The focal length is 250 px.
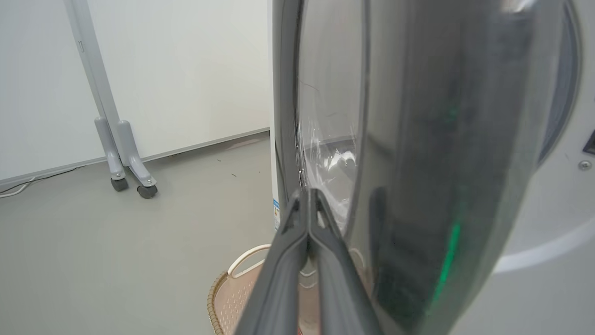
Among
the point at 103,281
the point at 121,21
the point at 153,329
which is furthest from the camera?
the point at 121,21

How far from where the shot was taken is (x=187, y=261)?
0.580 metres

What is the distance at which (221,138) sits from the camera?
1.029 meters

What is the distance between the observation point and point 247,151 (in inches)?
42.69

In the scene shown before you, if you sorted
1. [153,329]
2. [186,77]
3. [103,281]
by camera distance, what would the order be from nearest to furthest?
[153,329] < [103,281] < [186,77]

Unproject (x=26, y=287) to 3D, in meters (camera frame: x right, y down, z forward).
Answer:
(-0.596, 0.263, 0.506)

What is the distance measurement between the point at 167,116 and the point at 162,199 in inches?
11.88

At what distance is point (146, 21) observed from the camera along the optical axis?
0.752m

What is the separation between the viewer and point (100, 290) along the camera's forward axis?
509mm

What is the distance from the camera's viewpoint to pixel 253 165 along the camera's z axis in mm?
982

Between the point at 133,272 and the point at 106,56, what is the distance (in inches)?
24.77

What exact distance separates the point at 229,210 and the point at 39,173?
70.9 centimetres

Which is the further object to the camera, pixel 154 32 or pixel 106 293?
pixel 154 32

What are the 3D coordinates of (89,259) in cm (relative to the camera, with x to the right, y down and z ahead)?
(-50.1, 22.1, 58.0)

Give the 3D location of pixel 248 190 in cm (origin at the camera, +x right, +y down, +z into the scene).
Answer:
(-16.7, 7.7, 83.7)

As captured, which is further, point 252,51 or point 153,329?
point 252,51

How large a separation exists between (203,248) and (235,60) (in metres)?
0.696

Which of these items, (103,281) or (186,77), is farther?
(186,77)

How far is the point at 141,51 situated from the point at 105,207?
1.625 ft

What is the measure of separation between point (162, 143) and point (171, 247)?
441mm

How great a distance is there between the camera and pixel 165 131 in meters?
0.894

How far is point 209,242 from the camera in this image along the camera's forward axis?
24.92 inches

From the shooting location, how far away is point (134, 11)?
0.726 m
